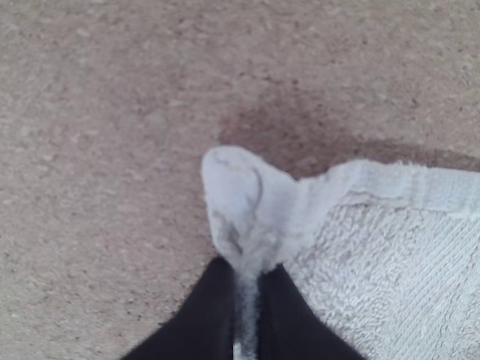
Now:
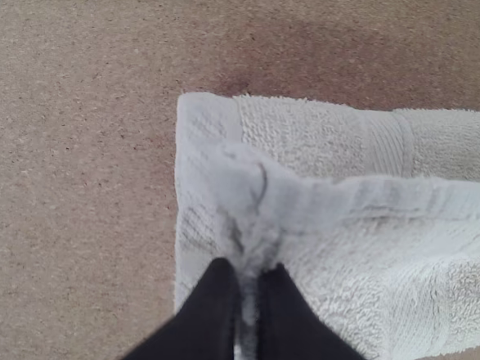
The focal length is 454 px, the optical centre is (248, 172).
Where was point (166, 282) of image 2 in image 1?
out of view
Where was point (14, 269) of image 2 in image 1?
out of view
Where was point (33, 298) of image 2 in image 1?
out of view
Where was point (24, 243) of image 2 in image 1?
out of view
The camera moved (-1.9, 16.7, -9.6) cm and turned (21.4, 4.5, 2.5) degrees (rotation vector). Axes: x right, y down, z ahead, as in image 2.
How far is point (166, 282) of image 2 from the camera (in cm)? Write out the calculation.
Match in image 1: out of view, so can't triangulate
Depth by eye ≈ 17.9 cm
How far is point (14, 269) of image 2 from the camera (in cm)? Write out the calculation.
Match in image 1: out of view, so can't triangulate
Depth by eye ≈ 16.9 cm
